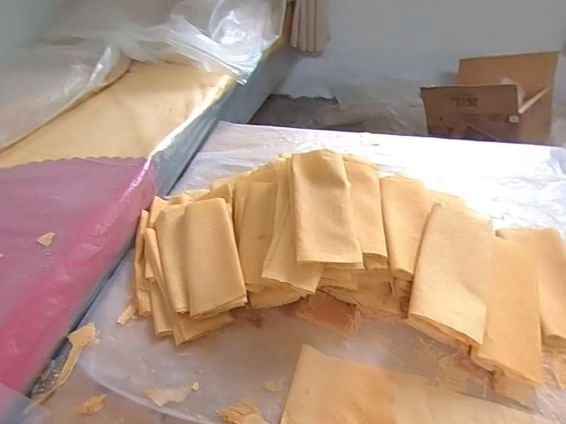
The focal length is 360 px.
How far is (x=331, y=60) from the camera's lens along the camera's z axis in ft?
6.894

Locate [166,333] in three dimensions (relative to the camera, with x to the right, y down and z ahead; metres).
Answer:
(-0.216, 0.225, 0.644)

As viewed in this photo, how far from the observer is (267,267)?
651 millimetres

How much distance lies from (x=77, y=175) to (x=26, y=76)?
466 millimetres

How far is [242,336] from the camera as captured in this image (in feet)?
2.165

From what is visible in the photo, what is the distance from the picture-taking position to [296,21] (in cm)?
189.0

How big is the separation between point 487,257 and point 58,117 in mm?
1157

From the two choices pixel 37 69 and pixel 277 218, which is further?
pixel 37 69

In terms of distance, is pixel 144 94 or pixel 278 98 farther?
pixel 278 98

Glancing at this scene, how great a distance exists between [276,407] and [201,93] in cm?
91.2

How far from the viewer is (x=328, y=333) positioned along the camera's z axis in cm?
65.8

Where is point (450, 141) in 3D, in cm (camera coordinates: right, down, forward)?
(48.7, -20.8, 110.9)

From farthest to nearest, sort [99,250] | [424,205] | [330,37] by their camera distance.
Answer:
1. [330,37]
2. [424,205]
3. [99,250]

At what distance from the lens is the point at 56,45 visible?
1.158 meters

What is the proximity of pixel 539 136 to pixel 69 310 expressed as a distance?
69.06 inches

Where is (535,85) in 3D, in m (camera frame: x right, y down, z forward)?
(0.989, -0.503, 1.525)

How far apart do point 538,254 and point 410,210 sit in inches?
9.85

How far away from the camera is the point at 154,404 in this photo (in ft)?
1.816

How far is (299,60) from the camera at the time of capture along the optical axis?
2.145 meters

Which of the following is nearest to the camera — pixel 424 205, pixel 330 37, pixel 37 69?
pixel 424 205

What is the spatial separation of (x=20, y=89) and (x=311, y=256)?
98.9cm

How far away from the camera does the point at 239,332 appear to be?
26.14 inches

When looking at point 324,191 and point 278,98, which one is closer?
point 324,191
